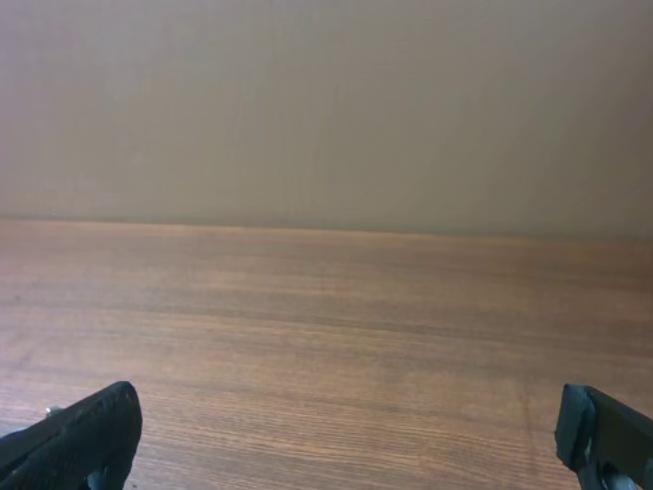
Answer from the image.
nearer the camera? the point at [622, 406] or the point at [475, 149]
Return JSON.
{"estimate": "point at [622, 406]"}
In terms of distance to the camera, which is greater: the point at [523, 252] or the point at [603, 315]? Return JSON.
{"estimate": "point at [523, 252]"}
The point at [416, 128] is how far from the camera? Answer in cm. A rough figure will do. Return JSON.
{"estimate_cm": 57}
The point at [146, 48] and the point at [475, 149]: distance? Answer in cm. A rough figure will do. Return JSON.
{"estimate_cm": 46}
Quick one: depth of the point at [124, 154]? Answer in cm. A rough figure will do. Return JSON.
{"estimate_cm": 68}
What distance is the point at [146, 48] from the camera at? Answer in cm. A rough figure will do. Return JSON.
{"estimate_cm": 60}
